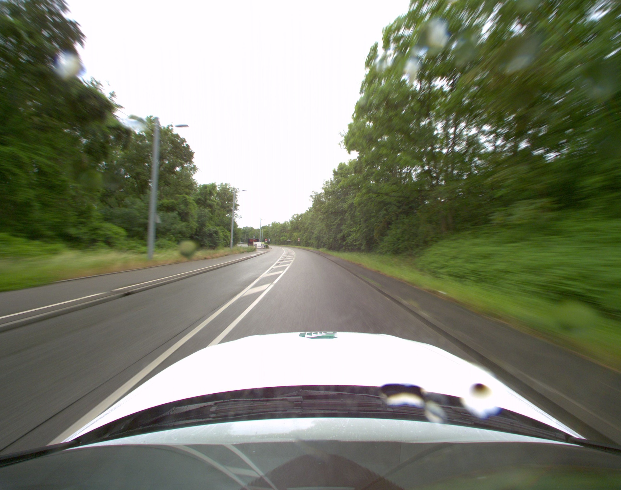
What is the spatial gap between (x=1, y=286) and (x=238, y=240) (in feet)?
134

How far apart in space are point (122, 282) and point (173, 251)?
37.4ft

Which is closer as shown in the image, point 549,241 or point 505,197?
point 549,241

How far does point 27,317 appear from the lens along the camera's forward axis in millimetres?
4619

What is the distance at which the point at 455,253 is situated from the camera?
947 cm

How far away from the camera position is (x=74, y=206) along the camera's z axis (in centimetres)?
1741

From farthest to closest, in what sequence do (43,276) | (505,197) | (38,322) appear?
(505,197), (43,276), (38,322)

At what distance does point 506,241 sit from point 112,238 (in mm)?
24143

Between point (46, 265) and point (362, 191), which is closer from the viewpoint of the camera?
point (46, 265)

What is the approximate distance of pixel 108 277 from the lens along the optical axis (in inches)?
370

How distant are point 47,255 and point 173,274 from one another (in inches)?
213

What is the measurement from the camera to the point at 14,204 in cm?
1375

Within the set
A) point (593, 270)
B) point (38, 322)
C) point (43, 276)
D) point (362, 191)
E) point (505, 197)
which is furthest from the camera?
point (362, 191)

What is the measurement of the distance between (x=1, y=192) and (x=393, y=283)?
21147 mm

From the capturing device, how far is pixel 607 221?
5.77 meters

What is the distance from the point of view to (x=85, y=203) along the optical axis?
687 inches

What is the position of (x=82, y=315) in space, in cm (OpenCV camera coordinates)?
(-515, 156, 514)

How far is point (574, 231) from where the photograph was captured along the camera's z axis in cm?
655

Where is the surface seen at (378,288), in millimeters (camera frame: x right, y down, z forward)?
(2120, 1479, 7731)

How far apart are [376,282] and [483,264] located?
3346 mm

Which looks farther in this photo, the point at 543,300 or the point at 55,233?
the point at 55,233

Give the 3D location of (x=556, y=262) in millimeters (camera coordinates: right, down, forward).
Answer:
(5027, 379, 4838)

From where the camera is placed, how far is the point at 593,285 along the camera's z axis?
409 centimetres
